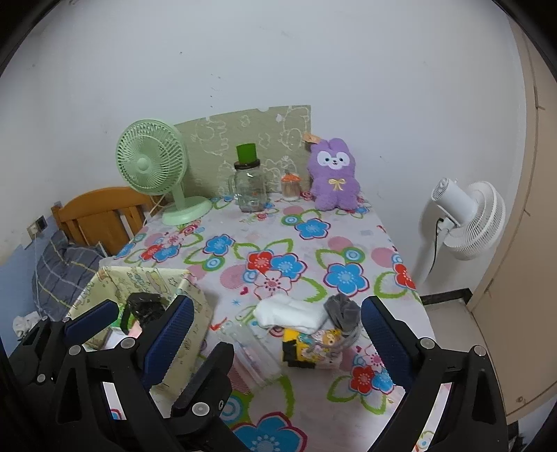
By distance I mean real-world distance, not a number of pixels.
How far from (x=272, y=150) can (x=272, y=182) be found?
0.111 metres

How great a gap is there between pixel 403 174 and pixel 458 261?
658 millimetres

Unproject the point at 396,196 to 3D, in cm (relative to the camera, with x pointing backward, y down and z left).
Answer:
(-67.8, -15.2, -43.3)

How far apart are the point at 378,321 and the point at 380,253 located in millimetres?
354

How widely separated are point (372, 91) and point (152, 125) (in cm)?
62.5

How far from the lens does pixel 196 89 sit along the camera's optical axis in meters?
0.526

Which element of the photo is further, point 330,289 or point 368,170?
point 368,170

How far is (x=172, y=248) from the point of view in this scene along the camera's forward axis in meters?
0.490

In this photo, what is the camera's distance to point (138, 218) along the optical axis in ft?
2.543

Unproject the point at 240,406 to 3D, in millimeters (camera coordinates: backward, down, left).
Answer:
(-195, 201, 44)

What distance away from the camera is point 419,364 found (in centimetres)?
5.5

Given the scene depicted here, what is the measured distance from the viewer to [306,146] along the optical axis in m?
0.621

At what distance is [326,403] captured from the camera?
190mm

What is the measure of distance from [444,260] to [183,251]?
1127mm

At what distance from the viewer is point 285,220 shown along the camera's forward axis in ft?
1.785

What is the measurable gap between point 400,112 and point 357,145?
19.7cm

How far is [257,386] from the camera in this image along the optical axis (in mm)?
210

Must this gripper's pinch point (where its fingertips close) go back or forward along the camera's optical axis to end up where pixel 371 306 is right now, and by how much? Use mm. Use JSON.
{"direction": "back", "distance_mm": 31}

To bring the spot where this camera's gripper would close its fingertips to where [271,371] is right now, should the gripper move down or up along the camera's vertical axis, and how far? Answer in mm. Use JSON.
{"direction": "down", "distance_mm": 119}

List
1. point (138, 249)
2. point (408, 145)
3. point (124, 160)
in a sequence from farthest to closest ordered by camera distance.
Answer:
point (408, 145) > point (138, 249) > point (124, 160)

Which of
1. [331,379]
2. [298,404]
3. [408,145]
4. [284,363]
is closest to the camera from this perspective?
[298,404]

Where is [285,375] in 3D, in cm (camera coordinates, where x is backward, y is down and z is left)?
(-22.8, 17.1, -1.1)

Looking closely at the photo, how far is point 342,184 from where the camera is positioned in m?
0.538

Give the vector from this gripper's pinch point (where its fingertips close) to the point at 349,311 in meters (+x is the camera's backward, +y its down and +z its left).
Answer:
(-0.108, 0.051, -0.086)

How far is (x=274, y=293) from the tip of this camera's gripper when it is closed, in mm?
226

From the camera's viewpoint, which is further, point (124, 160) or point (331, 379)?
point (124, 160)

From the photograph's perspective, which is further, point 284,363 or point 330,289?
point 330,289
